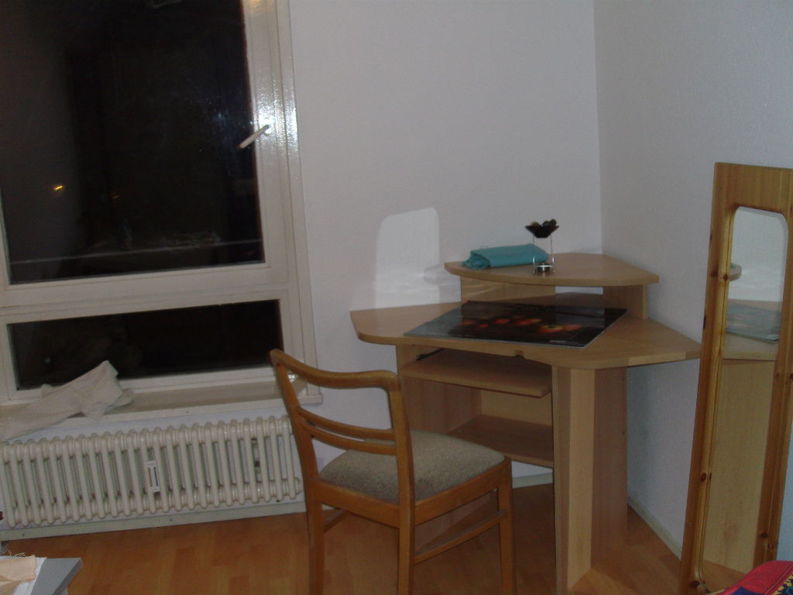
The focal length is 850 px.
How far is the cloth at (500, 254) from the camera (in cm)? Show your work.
Edges: (463, 261), (548, 254)
True span ≈ 29.9 cm
Span in pixels = √((548 - 463)² + (261 - 254)²) = 85 px
Distance = focal length · true span / span in pixels = 850 · 29.9 / 85 = 299.0 cm
